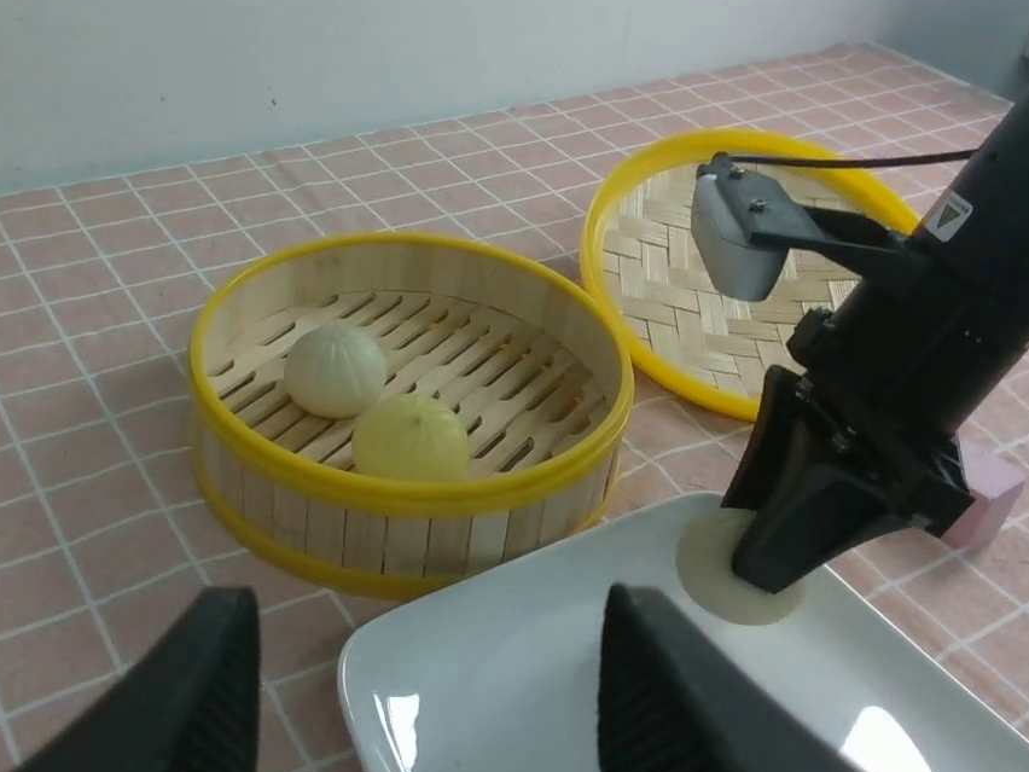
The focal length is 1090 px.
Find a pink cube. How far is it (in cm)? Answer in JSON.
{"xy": [994, 480], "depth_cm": 53.8}
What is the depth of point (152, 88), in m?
0.790
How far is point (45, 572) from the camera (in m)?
0.492
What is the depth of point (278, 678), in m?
0.454
